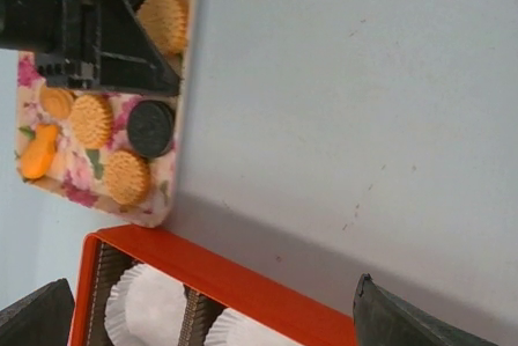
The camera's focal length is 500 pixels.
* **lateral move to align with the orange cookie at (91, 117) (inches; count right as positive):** -4.2
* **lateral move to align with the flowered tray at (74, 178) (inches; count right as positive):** -5.2
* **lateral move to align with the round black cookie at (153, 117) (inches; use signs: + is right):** -1.9
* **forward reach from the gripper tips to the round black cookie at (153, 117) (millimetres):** 239
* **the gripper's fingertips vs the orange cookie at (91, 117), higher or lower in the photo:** lower
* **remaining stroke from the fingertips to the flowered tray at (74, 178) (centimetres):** 25.6
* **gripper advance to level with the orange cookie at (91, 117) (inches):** 10.6
